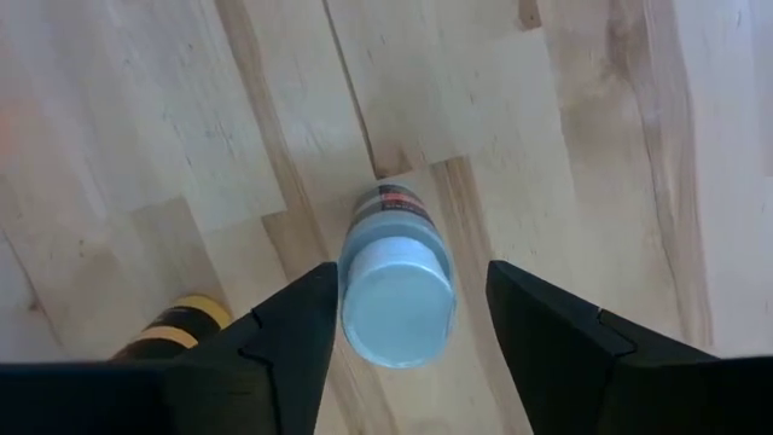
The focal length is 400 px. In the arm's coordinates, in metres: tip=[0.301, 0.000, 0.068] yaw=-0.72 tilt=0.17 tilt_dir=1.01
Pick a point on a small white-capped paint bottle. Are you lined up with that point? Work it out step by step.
Small white-capped paint bottle: at (396, 286)
Spot straight below the gripper: (422, 281)
Error right in the image ≈ -0.007 m
Error up in the image ≈ 0.006 m
Image right, in the arm's axes = (cos(yaw), sin(yaw)) = (cos(-0.72), sin(-0.72)) = (0.752, -0.659)
Image up, in the arm's axes = (-sin(yaw), cos(yaw)) = (0.659, 0.752)
Move = error right × image right + error up × image up = -0.007 × (0.752, -0.659) + 0.006 × (0.659, 0.752) = (-0.001, 0.009) m
Goal = tip + move = (0.301, 0.000) + (-0.001, 0.009) = (0.300, 0.009) m
Distance to move = √((-0.001)² + 0.009²) = 0.009 m
Lined up (within 0.02 m)? 0.009 < 0.02, so yes
